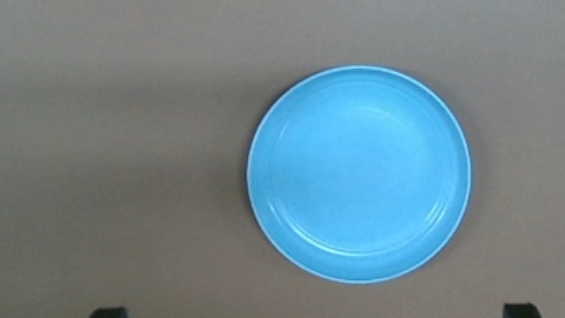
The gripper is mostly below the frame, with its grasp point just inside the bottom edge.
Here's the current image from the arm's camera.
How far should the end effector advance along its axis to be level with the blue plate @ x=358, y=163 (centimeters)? around 40.7 cm
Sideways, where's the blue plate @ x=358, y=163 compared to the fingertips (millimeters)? right 13 mm
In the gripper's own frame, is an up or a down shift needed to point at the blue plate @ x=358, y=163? down
